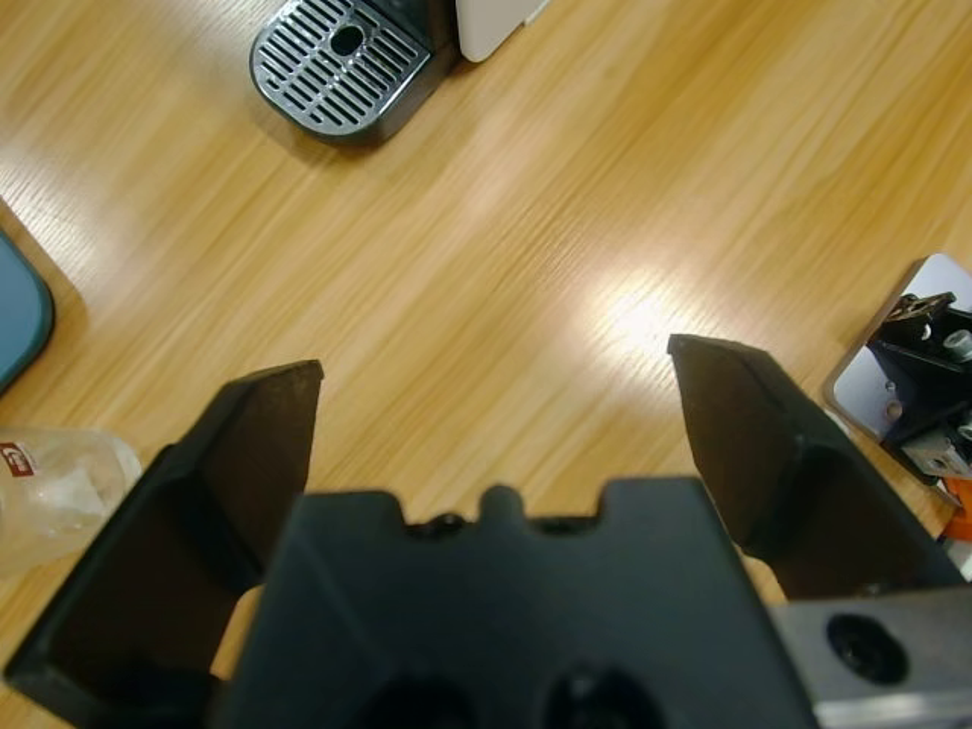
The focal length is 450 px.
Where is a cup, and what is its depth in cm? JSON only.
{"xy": [59, 489], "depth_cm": 20.5}
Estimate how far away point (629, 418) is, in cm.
25.9
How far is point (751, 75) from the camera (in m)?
0.265
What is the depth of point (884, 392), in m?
0.248
